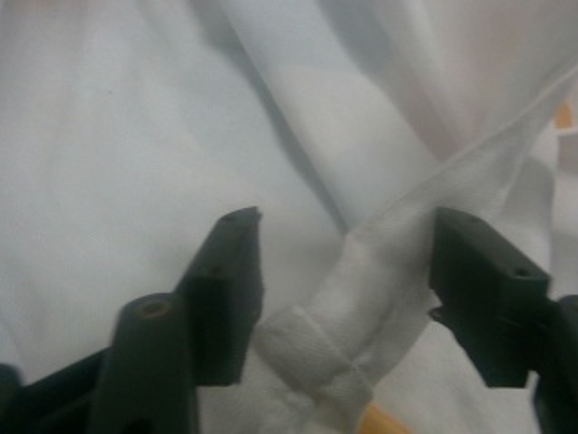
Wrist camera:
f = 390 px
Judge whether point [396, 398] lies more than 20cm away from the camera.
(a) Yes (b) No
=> b
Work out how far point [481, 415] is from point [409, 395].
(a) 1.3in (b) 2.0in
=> a
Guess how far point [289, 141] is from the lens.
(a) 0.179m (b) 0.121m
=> a
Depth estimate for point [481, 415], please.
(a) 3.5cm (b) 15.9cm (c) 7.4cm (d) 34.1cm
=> b
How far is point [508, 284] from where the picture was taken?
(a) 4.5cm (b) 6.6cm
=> b
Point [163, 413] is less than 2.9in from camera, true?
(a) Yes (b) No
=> a
